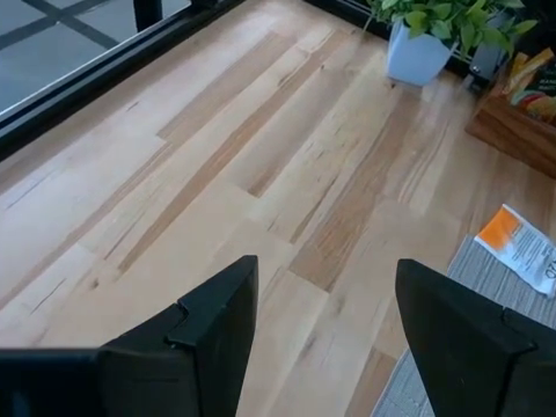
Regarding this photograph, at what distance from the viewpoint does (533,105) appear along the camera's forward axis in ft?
1.27

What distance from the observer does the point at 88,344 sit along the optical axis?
24.2 cm

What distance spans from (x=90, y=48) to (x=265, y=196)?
1.81m

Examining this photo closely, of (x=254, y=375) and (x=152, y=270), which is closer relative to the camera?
(x=254, y=375)

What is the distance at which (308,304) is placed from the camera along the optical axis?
0.28m

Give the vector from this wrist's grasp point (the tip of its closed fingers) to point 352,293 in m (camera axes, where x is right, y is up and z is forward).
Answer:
(0.041, -0.046, 0.179)

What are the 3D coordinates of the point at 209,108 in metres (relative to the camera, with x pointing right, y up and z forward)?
(-0.068, 0.100, 0.378)

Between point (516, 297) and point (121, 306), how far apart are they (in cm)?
31.2

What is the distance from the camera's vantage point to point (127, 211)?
30.0 centimetres

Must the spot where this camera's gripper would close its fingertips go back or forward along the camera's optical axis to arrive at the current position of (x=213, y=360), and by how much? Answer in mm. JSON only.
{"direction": "back", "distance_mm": 44}

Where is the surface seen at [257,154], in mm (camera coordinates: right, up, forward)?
(-18, 50, 353)

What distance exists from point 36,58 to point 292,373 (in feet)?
6.28

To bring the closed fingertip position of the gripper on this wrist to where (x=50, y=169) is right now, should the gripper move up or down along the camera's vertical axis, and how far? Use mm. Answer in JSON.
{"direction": "up", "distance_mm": 51}

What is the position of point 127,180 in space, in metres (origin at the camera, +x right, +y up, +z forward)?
(-0.123, 0.023, 0.316)

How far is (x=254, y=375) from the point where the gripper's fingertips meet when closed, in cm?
16.6

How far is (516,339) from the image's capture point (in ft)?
0.20

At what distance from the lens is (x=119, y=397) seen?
3.6 centimetres

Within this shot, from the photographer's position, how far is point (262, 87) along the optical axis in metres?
0.41

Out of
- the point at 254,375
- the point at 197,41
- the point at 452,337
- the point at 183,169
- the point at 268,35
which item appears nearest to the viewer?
the point at 452,337

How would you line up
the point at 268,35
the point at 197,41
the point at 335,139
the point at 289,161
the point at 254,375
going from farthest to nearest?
the point at 268,35 → the point at 197,41 → the point at 335,139 → the point at 289,161 → the point at 254,375

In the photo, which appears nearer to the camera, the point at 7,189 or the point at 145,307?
the point at 145,307

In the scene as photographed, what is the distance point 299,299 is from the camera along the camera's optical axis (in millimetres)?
279

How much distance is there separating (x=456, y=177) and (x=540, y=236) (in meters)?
0.10

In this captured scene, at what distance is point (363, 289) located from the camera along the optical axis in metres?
0.29

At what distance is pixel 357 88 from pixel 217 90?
0.16m

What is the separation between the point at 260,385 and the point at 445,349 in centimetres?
19.1

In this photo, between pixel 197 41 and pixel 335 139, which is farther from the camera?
pixel 197 41
